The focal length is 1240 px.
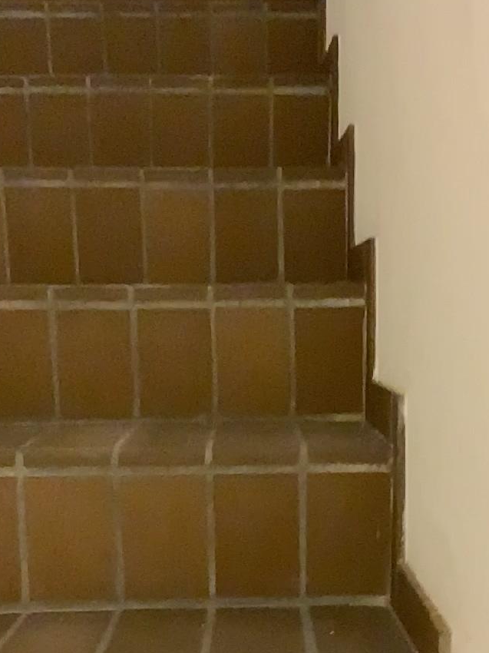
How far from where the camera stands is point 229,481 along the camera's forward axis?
1.38 meters

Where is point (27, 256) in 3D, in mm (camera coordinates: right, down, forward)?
(-325, -103, 1894)

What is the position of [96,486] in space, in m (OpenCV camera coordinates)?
(-0.16, 0.18, 1.37)

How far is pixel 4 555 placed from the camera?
4.53ft

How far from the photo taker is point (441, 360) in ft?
3.67

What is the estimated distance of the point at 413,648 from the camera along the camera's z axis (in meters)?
1.15

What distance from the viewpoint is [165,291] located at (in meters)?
1.69

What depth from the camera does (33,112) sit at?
2.22 metres

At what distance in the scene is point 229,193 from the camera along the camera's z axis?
2.02 metres

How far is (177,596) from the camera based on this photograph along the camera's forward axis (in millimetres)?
1377

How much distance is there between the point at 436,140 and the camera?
117cm

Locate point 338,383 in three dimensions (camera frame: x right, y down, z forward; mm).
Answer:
(126, 77, 1660)
